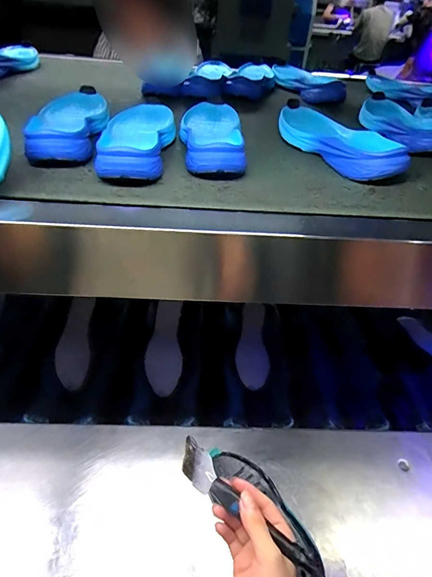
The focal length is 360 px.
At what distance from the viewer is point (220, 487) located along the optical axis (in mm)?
366

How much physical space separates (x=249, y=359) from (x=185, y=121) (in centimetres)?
45.6

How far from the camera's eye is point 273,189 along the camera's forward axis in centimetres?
44.0

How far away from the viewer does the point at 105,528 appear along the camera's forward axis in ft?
1.691

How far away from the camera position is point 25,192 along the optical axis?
0.383 m

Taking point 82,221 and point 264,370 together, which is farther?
point 264,370

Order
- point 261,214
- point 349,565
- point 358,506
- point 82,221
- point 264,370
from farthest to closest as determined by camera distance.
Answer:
point 264,370
point 358,506
point 349,565
point 261,214
point 82,221

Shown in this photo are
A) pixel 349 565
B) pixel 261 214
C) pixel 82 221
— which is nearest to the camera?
pixel 82 221

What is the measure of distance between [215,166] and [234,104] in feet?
1.064

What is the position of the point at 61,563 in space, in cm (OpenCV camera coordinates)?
(-20.2, 35.9, 47.9)

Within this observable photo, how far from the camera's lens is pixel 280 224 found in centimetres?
36.8

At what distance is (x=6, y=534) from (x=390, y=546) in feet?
1.758

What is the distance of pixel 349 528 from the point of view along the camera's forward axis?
1.745 ft

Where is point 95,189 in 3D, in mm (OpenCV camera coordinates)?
(-132, -109, 395)

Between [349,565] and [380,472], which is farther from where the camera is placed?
[380,472]

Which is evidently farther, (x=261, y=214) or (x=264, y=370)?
(x=264, y=370)

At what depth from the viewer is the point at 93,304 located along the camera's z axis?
0.707 meters

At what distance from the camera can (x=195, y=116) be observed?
547mm

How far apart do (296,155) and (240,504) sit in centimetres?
44.9

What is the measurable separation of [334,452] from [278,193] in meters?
0.435

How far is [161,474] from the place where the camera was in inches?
22.39

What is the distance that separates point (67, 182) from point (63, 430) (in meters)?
0.406

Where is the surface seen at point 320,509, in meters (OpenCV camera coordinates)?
(0.156, 0.330, 0.544)
